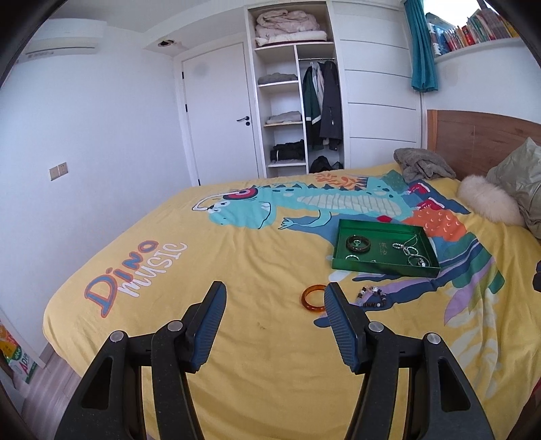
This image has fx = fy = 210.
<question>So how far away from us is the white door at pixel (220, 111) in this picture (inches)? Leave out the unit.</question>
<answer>82.9</answer>
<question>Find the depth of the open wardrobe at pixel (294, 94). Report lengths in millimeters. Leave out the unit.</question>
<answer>1871</answer>
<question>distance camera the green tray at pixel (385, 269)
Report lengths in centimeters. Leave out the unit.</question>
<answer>46.3</answer>
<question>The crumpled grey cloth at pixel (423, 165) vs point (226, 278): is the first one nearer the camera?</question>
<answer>Nope</answer>
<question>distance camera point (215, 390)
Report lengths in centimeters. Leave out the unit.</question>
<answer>26.4</answer>
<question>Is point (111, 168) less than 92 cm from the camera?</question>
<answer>Nope</answer>
